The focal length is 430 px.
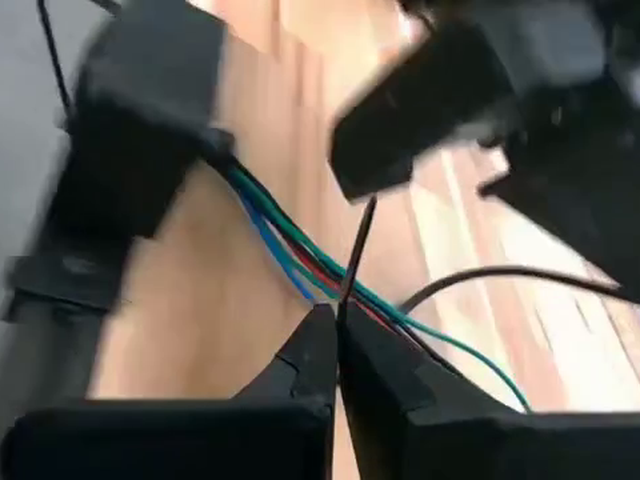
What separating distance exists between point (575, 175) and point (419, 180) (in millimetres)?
127

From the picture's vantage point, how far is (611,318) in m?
0.35

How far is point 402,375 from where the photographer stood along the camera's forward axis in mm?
69

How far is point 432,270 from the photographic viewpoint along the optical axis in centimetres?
22.2

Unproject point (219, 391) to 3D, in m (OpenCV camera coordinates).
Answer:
(-0.028, 0.043, 0.119)

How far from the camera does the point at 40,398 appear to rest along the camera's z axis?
9.2 cm

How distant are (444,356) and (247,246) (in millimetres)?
103

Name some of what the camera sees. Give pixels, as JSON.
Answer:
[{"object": "cables", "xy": [295, 242]}]

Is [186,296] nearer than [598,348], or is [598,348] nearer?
[186,296]

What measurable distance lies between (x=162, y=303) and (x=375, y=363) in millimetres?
72

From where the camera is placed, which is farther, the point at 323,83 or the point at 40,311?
the point at 323,83

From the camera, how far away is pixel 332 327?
0.09m

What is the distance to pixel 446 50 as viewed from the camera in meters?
0.07

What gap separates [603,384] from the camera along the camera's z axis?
0.28 m

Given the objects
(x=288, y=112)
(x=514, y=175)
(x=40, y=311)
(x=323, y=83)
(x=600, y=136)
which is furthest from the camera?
(x=323, y=83)

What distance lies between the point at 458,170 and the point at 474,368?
14.9 centimetres

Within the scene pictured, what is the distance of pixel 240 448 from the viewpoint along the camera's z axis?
0.116 ft

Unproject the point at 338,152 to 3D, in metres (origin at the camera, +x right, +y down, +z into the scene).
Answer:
(0.004, -0.021, 0.104)
